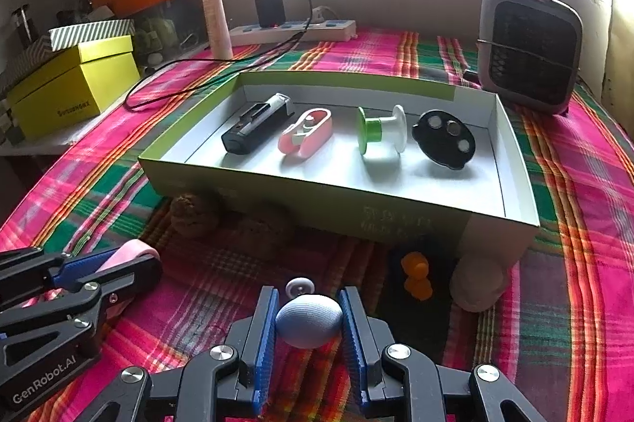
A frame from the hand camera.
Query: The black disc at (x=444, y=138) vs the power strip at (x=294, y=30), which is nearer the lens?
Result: The black disc is closer to the camera.
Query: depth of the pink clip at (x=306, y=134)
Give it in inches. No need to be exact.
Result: It's about 8 inches away.
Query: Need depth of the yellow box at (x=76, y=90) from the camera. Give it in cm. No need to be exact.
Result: I'd estimate 34 centimeters.
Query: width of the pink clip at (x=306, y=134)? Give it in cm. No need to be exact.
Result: It measures about 3 centimeters.
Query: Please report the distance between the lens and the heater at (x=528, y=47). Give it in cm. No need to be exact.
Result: Depth: 19 centimeters.
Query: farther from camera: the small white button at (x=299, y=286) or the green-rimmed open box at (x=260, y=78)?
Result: The green-rimmed open box is the more distant one.
